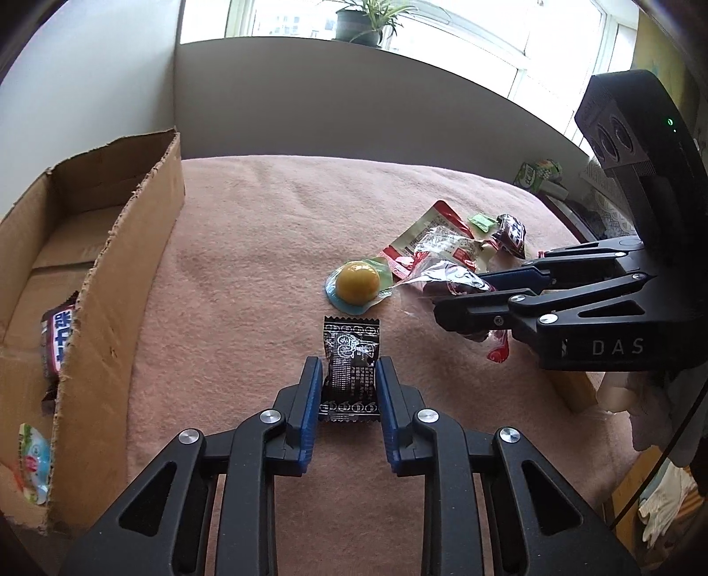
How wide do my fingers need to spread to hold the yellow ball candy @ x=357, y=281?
About 0.025m.

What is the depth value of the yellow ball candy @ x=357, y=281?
About 0.153m.

